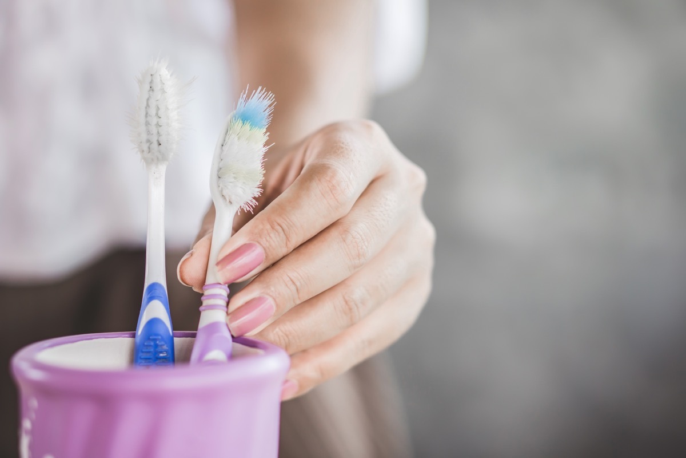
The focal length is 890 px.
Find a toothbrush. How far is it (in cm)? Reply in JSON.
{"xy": [155, 161], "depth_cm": 30.4}
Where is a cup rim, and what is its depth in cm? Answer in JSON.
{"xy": [147, 376], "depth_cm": 23.8}
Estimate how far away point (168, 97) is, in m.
0.308
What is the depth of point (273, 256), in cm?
32.7
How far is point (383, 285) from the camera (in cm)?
37.5
